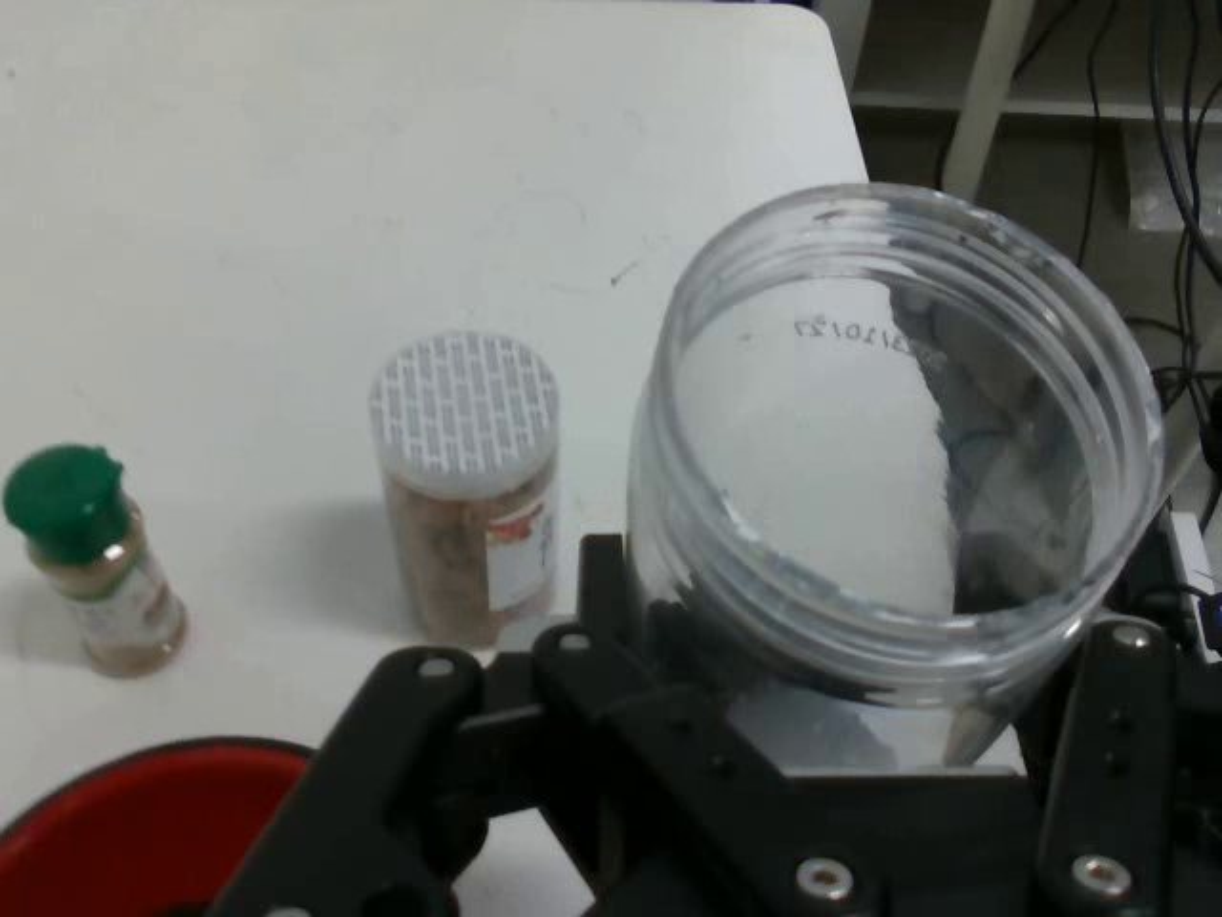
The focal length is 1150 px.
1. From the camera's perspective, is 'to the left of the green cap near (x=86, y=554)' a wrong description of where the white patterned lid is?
yes
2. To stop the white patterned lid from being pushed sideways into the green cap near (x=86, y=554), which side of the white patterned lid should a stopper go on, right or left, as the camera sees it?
left
